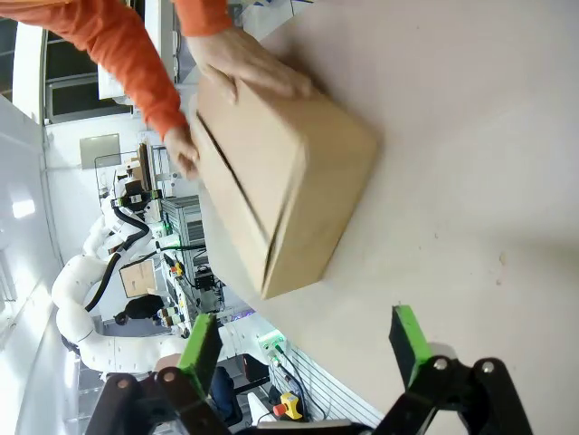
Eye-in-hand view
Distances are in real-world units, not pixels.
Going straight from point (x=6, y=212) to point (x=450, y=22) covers 458.5 cm.
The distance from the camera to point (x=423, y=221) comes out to 31.8 cm.
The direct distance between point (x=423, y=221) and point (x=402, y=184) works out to 4.6 cm.
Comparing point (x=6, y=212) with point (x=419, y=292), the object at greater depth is point (x=6, y=212).
